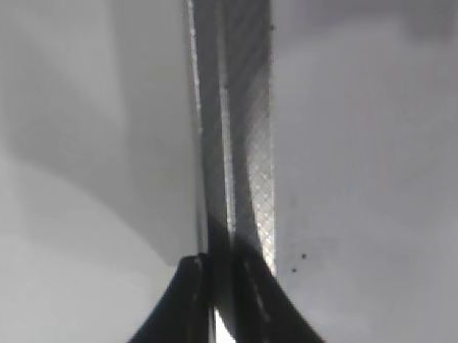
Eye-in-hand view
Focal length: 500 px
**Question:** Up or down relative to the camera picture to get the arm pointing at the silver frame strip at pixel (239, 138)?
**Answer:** Direction: up.

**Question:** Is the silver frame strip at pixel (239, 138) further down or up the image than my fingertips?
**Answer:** In the image, the silver frame strip at pixel (239, 138) appears further up.

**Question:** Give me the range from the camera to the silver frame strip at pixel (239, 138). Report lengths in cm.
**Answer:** 10.8 centimeters, roughly.

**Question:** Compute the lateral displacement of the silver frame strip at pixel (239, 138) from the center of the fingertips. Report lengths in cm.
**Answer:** Just about 0.3 centimeters to the right.

